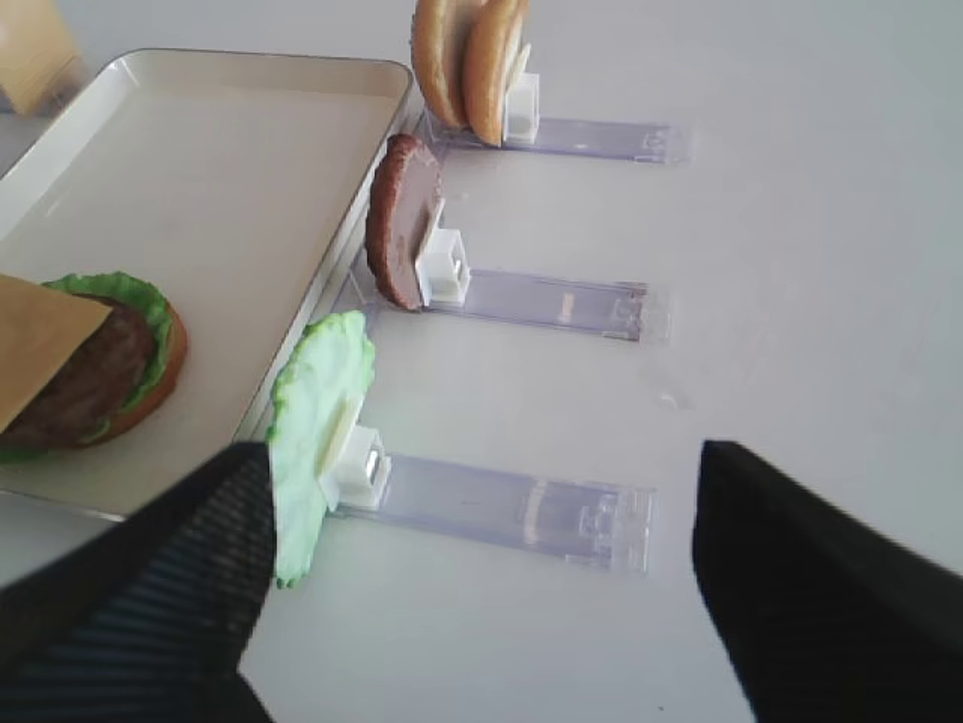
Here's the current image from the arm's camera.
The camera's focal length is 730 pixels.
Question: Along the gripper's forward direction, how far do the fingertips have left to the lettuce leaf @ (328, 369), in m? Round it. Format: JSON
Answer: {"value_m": 0.17}

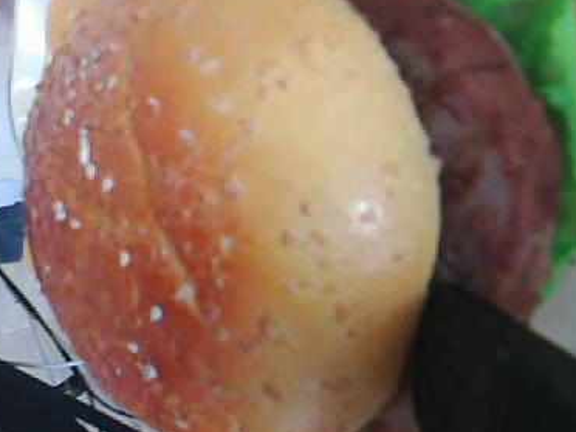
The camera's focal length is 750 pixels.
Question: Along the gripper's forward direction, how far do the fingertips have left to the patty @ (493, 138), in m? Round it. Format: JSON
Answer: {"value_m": 0.01}

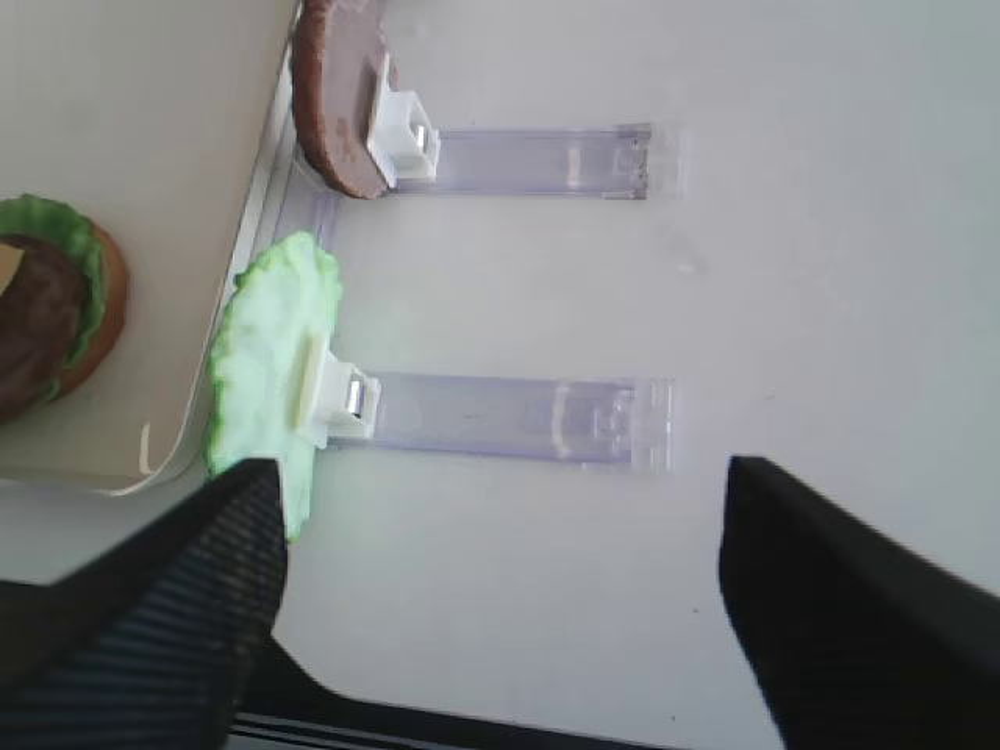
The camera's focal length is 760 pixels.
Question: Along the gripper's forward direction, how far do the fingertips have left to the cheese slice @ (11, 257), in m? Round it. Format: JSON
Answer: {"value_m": 0.22}

